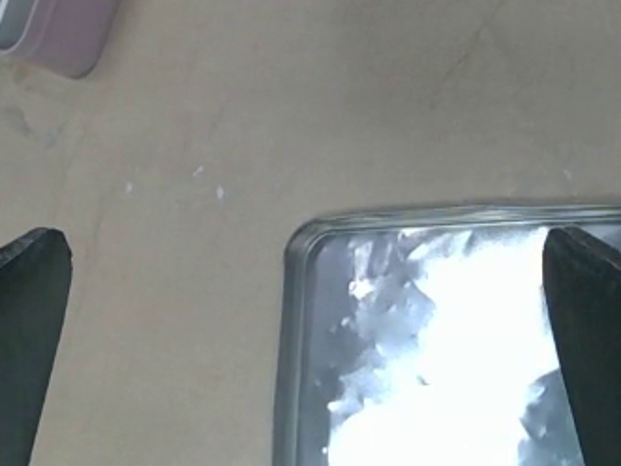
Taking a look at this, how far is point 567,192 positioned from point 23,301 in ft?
0.902

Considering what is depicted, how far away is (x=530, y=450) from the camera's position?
1.131ft

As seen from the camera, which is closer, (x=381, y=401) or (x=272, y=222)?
(x=381, y=401)

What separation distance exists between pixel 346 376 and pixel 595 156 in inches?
6.03

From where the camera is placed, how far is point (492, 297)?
0.360m

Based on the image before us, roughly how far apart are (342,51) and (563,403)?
0.204 m

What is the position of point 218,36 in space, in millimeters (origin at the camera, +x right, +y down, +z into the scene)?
(-54, -115, 471)

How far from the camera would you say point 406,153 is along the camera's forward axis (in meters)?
0.396

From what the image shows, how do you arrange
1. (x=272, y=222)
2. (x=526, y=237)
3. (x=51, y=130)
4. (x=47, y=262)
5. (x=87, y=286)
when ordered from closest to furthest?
(x=47, y=262) → (x=526, y=237) → (x=272, y=222) → (x=87, y=286) → (x=51, y=130)

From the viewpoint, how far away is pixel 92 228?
510 mm

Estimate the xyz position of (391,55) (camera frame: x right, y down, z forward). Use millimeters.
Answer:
(41, -90, 406)

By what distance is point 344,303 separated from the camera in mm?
400

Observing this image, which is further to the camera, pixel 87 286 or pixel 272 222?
pixel 87 286

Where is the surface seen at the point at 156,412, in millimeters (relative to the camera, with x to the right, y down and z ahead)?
(-86, 99, 465)

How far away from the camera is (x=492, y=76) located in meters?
0.376

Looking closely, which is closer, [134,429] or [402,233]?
[402,233]

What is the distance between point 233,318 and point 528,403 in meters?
0.165

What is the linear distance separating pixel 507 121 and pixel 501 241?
0.056 m

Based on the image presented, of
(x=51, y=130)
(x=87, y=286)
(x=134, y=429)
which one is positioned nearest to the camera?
(x=134, y=429)

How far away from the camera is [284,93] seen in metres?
0.441

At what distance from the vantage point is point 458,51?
386mm

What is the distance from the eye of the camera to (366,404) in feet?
1.272

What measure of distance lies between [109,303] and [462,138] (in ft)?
0.784
